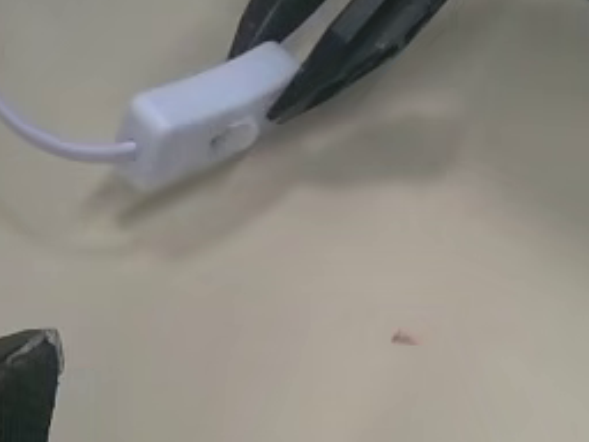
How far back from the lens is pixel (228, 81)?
237 mm
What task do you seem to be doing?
I seem to be gripping or handling a small white inline switch on a cord.
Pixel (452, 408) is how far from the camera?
225 mm
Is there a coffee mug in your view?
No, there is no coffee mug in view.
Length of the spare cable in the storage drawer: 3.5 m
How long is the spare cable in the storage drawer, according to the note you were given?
The spare cable in the storage drawer is 3.5 m long.
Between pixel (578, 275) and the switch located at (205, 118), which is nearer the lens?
the switch located at (205, 118)
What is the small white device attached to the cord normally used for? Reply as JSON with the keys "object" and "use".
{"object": "inline cord switch", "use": "turning an electrical device on and off"}
